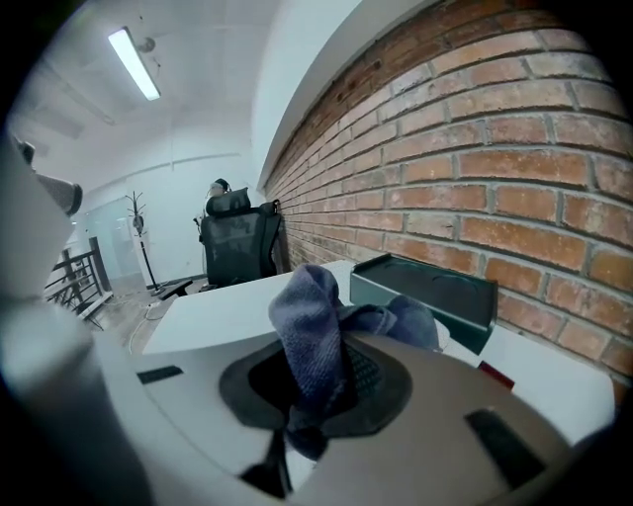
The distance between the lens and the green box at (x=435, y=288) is 8.2 inches.
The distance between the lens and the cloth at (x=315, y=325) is 2.9 inches.
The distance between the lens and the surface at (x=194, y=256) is 88.6 inches.
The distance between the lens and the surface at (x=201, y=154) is 74.3 inches.
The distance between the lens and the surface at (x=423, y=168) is 10.0 inches.
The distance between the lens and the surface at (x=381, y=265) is 12.7 inches.
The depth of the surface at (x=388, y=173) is 13.4 inches.
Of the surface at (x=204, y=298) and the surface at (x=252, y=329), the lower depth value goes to the surface at (x=252, y=329).
